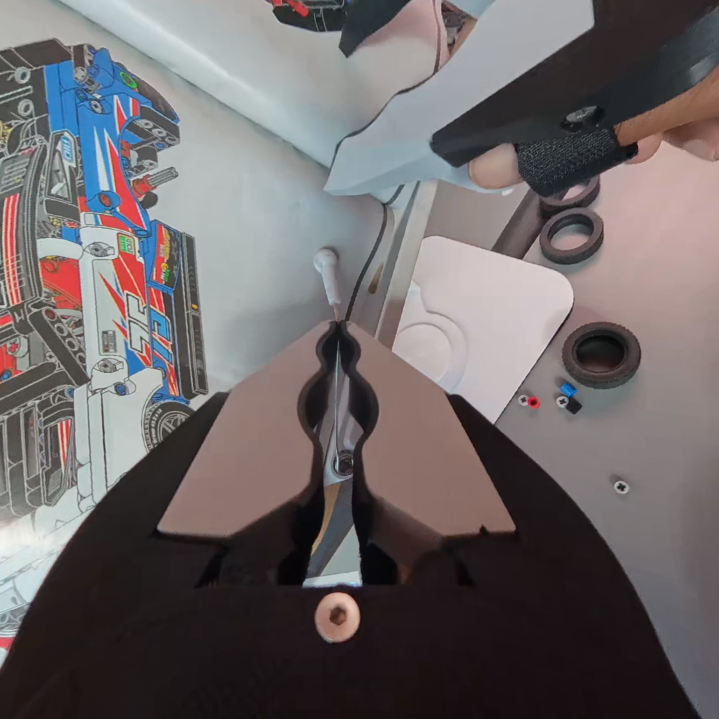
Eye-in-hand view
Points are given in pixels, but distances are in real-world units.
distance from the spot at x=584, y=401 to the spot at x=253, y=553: 272 millimeters
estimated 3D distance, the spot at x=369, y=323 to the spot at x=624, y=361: 178 millimeters
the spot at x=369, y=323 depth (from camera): 178 millimeters
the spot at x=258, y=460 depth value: 77 millimeters
